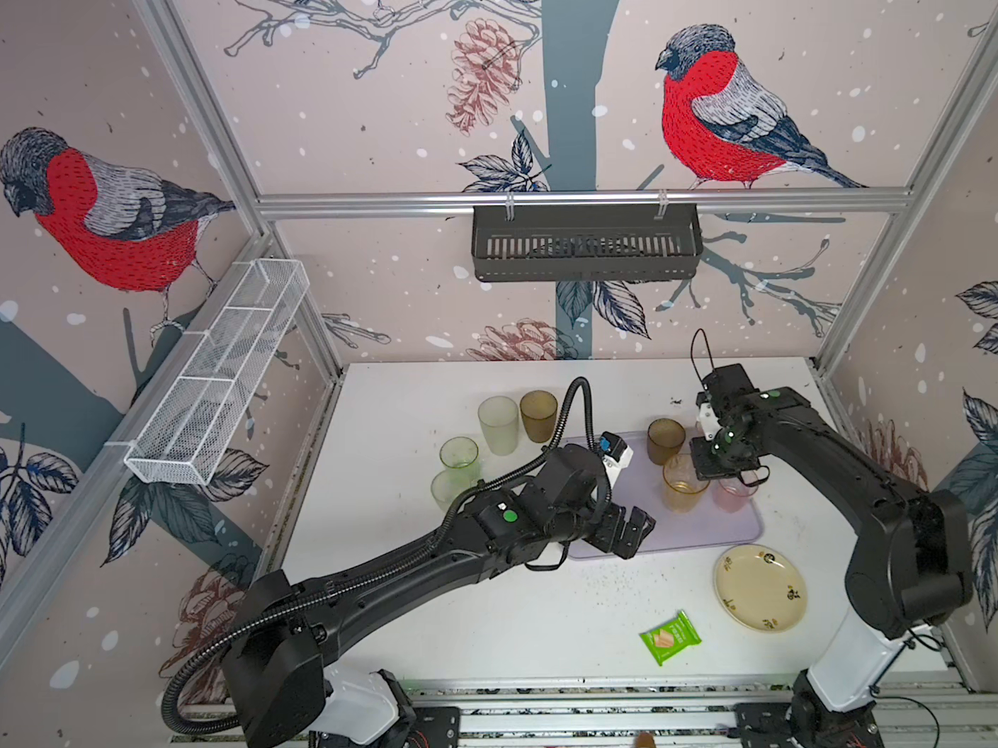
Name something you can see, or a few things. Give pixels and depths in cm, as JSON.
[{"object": "aluminium base rail", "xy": [440, 712], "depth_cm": 76.0}, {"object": "white wire mesh basket", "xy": [183, 443], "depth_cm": 70.5}, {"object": "green snack packet", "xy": [676, 635], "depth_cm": 82.2}]
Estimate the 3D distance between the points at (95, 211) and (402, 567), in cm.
61.6
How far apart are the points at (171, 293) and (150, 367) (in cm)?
12.1
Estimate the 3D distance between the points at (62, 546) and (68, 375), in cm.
20.0
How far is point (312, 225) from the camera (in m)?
0.997
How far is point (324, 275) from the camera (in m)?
1.079
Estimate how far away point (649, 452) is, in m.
1.049
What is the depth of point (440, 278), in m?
1.095
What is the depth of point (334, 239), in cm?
100.3
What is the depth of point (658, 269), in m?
0.912
